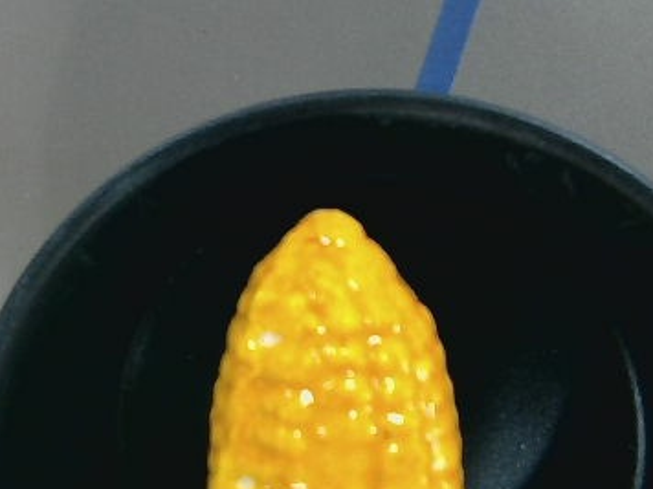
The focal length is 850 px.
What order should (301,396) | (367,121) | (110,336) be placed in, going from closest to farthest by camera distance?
(301,396)
(367,121)
(110,336)

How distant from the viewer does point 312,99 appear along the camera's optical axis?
17.0cm

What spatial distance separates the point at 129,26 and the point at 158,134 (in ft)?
0.12

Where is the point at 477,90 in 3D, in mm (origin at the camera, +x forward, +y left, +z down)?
(254, -44, -46)

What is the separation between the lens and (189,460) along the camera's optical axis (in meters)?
0.25

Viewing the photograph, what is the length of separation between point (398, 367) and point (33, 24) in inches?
6.96

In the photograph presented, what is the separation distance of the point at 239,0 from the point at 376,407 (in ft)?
0.50

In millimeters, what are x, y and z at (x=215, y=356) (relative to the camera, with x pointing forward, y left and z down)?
(253, 33, 34)

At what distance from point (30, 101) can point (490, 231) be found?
0.15 m

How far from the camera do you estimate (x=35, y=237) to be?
26.3 cm

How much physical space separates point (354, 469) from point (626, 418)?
12.7 cm

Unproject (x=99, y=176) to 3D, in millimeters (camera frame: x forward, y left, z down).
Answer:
(261, 71, -21)

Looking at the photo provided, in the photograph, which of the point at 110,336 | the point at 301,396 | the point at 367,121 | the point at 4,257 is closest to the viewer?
the point at 301,396

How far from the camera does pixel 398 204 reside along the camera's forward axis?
25.0 centimetres

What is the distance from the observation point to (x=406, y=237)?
0.822 ft

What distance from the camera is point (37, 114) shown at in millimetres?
262

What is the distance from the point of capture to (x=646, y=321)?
226 mm

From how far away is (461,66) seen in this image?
0.835ft

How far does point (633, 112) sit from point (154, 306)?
15.1 cm

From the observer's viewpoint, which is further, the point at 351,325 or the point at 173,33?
the point at 173,33

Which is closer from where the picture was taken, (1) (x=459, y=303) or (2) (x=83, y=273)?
(2) (x=83, y=273)

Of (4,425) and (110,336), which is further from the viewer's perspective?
(110,336)

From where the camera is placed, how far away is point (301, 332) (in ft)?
0.51
